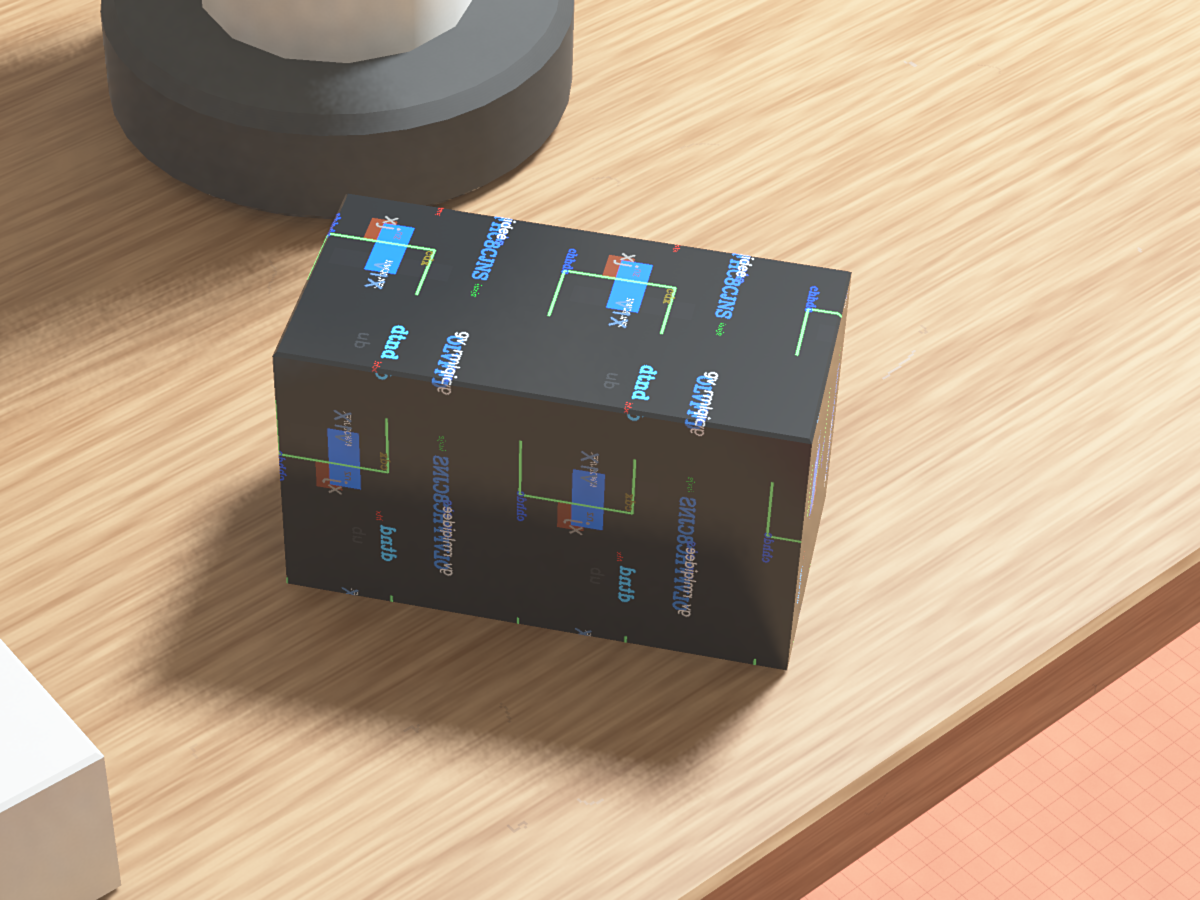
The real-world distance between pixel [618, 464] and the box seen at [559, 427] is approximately 1.6cm.
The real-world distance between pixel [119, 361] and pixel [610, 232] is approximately 13.9cm.
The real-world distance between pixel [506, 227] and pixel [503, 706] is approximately 11.1cm.
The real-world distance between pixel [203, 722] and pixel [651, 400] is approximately 12.6cm.
